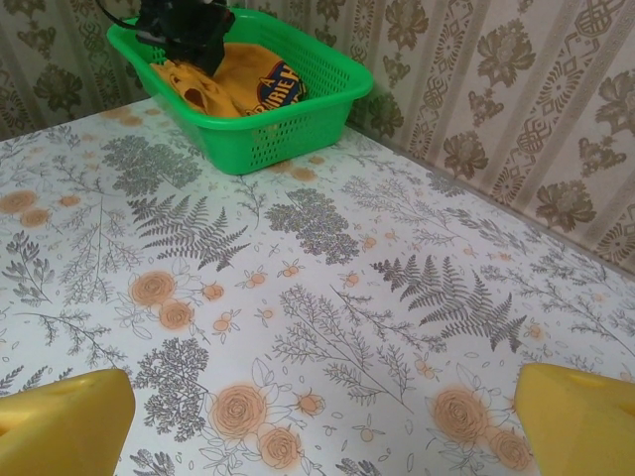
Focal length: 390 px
Query: i need the depth for the point at (579, 173)
[inches] Tell me briefly.
Result: Its depth is about 17.5 in.
Query: Compute the depth of the point at (255, 254) in camera coordinates. [inches] Tell me briefly.
Result: 16.0 in, roughly.
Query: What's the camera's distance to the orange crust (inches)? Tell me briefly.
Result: There isn't an orange crust in this view.
Query: I want to know how far the orange shirt is from the camera. [inches] Tell me briefly.
Result: It's 21.9 in away.
